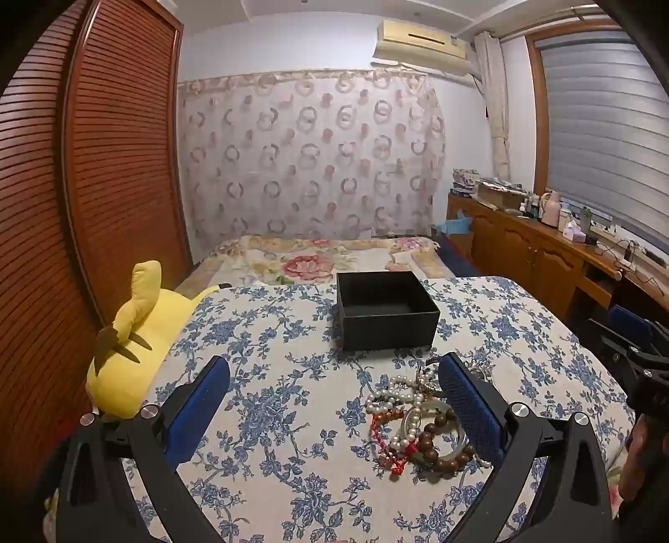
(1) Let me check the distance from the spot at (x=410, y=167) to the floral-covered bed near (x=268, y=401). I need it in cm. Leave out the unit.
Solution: 224
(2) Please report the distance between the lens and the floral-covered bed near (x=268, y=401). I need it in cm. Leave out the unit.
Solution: 26
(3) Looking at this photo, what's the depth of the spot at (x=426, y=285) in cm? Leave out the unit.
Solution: 50
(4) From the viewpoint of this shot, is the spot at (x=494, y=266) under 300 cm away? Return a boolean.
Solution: True
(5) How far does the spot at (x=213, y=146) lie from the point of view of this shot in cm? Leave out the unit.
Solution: 178
